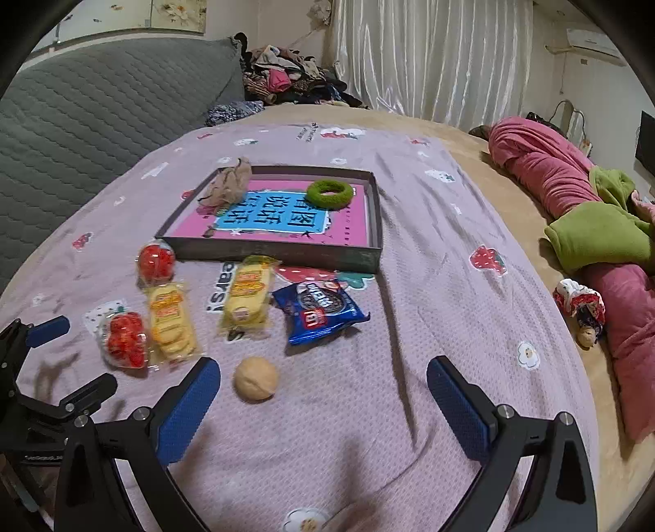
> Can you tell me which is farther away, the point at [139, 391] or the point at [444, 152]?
The point at [444, 152]
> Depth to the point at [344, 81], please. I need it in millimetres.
1778mm
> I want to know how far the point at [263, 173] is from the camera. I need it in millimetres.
437mm
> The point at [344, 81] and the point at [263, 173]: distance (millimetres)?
2194mm
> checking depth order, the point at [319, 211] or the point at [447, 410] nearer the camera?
The point at [447, 410]
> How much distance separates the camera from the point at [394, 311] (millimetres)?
232mm
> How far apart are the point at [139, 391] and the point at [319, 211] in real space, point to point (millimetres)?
332mm
